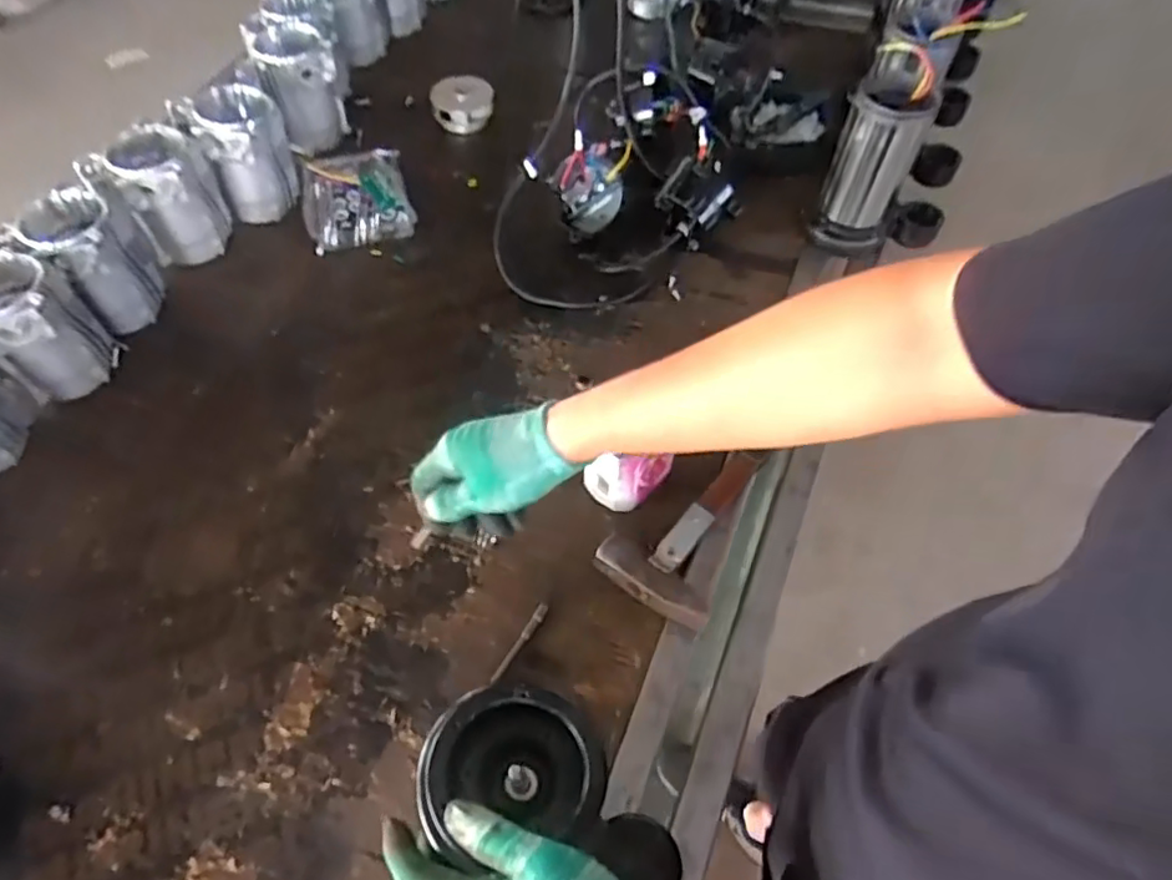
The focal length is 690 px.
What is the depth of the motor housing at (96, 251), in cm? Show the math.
Edge pixels: (30, 204), (156, 321)
Actual size ≈ 21.1 cm
Size in the image = sqrt((156 - 30)^2 + (321 - 204)^2) = 172 px
Depth = focal length * actual size / size in the image = 690 * 21.1 / 172 = 84.6 cm
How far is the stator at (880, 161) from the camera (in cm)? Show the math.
Edge pixels: (893, 105), (844, 254)
Actual size ≈ 19.7 cm
Size in the image = sqrt((893 - 844)^2 + (254 - 105)^2) = 157 px
Depth = focal length * actual size / size in the image = 690 * 19.7 / 157 = 86.6 cm
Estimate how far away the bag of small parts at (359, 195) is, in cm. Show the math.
Edge pixels: (301, 211), (407, 192)
Actual size ≈ 15.3 cm
Size in the image = sqrt((407 - 301)^2 + (211 - 192)^2) = 108 px
Depth = focal length * actual size / size in the image = 690 * 15.3 / 108 = 97.8 cm
